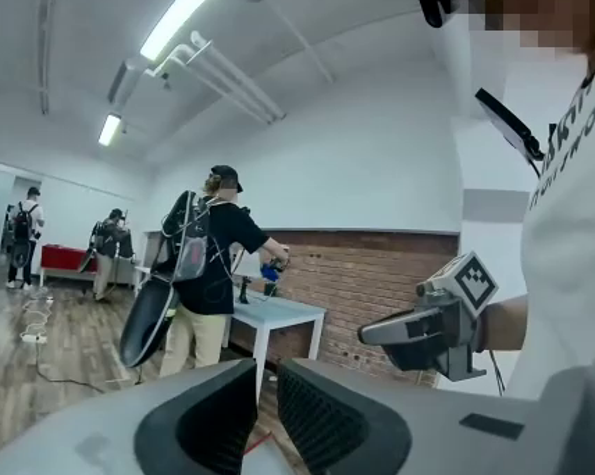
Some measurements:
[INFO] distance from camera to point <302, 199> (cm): 195.2
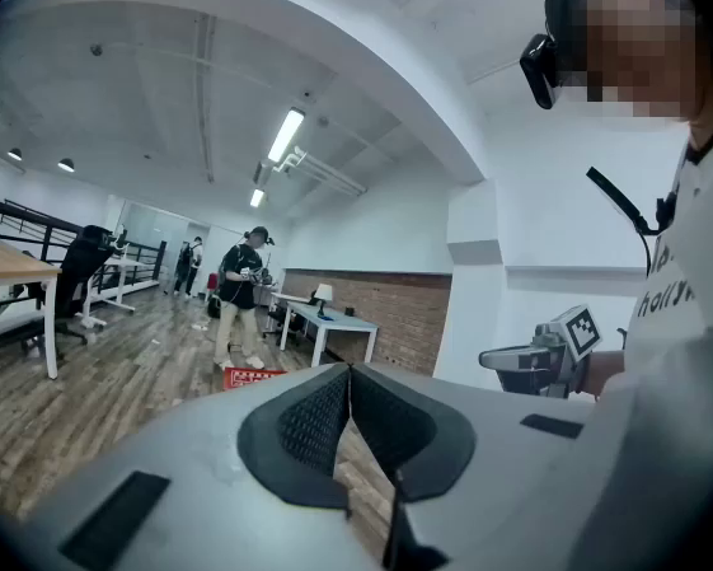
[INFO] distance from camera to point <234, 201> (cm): 481.3
